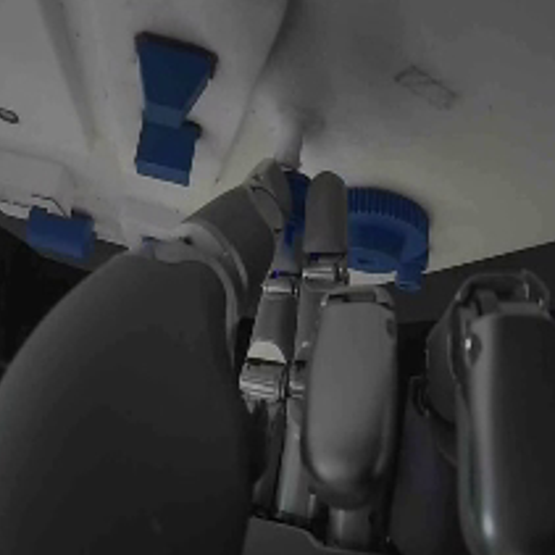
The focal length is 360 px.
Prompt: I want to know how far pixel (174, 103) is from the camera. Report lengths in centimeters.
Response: 8.7 centimeters

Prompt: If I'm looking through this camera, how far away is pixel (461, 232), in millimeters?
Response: 178 millimeters

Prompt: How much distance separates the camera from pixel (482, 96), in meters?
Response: 0.097 meters

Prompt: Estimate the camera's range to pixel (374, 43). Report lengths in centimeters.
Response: 9.1 centimeters

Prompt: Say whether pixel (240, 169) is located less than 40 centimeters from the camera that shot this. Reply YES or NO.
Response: YES

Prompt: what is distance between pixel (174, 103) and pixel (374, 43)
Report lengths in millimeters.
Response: 56 millimeters

